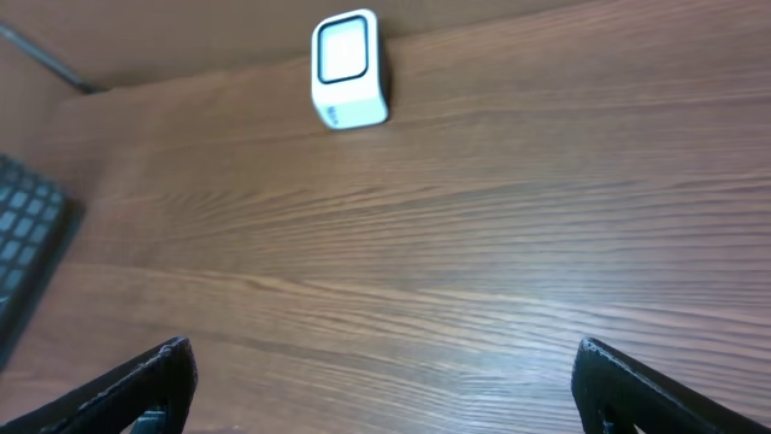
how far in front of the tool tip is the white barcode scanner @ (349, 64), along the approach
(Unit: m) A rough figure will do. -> 0.44 metres
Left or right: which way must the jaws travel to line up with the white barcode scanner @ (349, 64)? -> Left
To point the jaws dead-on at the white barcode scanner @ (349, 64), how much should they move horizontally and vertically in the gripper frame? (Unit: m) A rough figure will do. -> 0.04 metres left, 0.04 metres up
